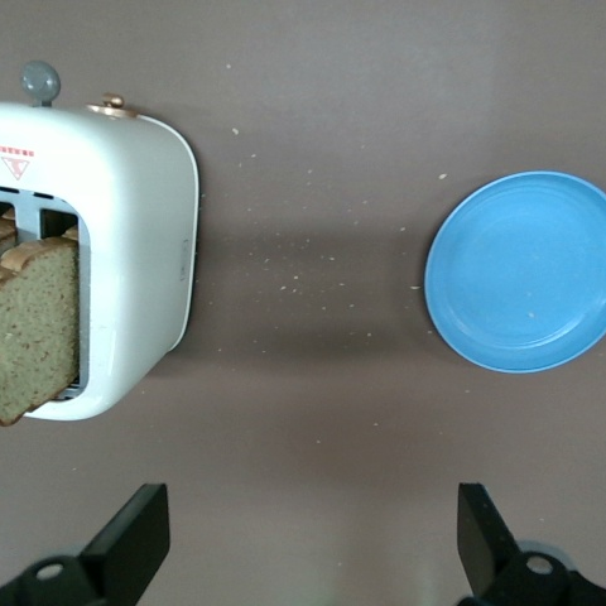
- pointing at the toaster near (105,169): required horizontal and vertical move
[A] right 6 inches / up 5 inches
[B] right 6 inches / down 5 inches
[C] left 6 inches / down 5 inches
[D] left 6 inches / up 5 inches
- D
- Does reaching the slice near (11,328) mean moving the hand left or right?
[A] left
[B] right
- A
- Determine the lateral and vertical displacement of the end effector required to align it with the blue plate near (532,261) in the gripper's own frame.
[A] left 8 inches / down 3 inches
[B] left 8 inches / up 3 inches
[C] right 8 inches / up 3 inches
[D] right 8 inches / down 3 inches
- C
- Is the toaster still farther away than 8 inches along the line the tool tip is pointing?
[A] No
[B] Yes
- A
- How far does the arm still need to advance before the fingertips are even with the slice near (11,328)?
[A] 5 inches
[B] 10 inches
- A
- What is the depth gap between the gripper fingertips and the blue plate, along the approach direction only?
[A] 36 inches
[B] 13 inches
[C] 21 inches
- B
